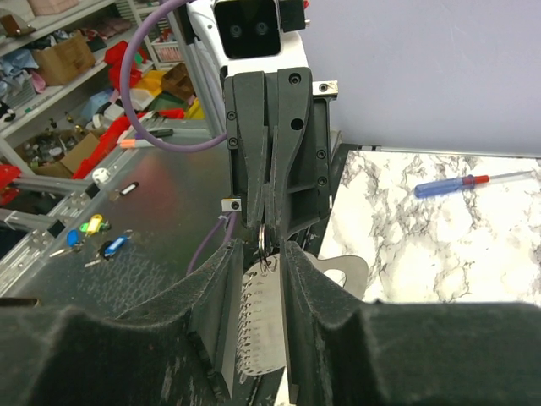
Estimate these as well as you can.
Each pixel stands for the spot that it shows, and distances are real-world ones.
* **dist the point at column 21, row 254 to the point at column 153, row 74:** 190.7 cm
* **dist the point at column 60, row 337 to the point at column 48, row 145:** 243.4 cm
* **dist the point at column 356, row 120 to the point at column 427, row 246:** 32.9 cm
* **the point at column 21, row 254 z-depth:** 66.5 cm
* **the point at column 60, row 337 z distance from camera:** 3.3 cm
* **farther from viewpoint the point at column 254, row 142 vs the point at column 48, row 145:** the point at column 48, row 145
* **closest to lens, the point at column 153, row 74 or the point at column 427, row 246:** the point at column 427, row 246
